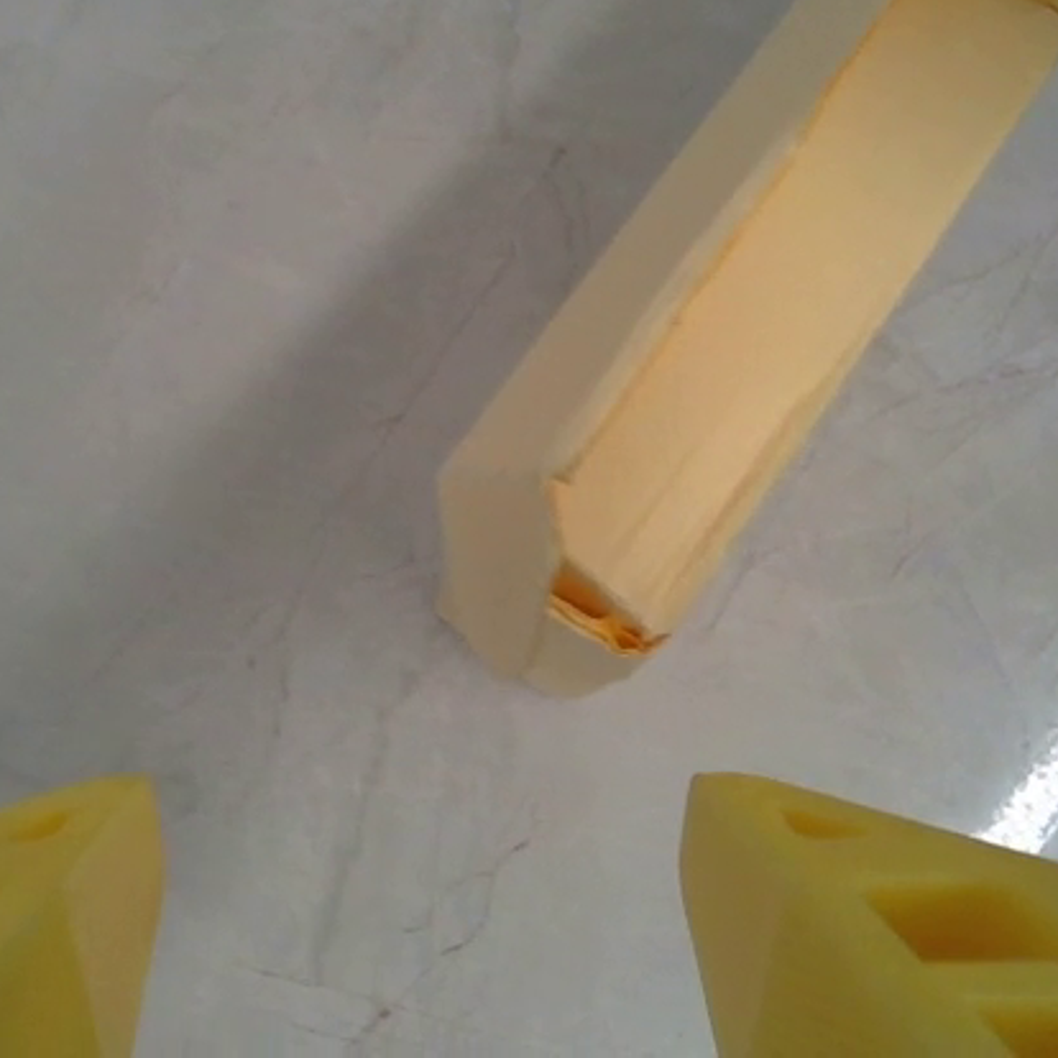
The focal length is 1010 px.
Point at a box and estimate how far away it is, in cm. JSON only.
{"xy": [760, 341], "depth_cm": 16.8}
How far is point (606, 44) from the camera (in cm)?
30.9
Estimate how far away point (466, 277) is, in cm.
28.9
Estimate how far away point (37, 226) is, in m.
0.302
